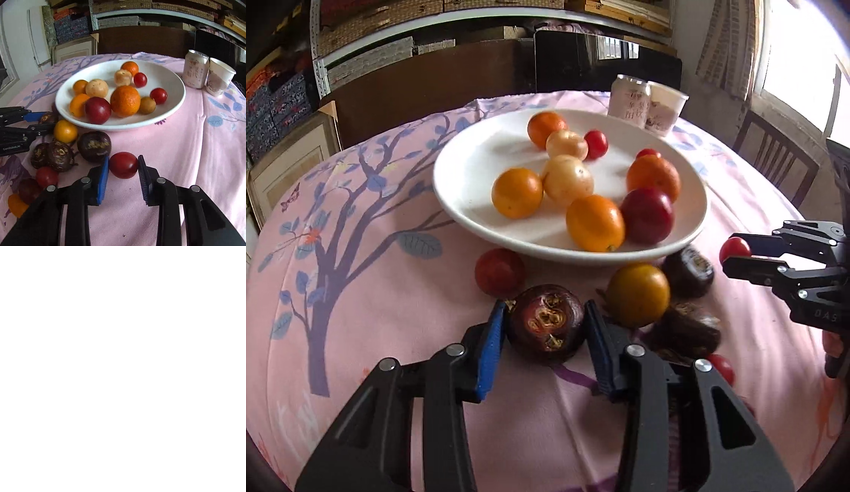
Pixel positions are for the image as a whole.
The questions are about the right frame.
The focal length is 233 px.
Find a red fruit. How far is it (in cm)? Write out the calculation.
Pixel: (500, 271)
Endpoints: (475, 266), (524, 280)
Size in pixels = √((524 - 475)² + (280 - 266)²) = 51 px
Actual size ≈ 2.9 cm
Distance = focal length × actual size / size in pixels = 233 × 2.9 / 51 = 13.2 cm
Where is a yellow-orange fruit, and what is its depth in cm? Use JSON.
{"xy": [639, 289], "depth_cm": 11.2}
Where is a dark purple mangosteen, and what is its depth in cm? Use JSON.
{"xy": [546, 322], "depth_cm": 10.5}
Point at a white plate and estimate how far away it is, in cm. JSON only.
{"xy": [473, 159], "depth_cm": 21.6}
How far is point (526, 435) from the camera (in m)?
0.090
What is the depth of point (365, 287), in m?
0.135
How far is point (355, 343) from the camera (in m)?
0.108
